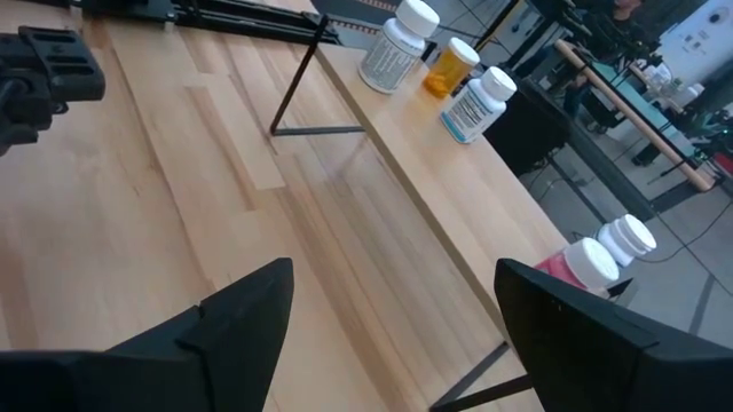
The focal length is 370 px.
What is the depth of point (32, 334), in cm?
26.5
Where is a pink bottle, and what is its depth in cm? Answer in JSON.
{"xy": [581, 264], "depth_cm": 28.7}
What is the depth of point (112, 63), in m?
0.446
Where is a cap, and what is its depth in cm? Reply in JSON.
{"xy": [499, 86], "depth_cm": 40.6}
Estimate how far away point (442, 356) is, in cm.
44.2
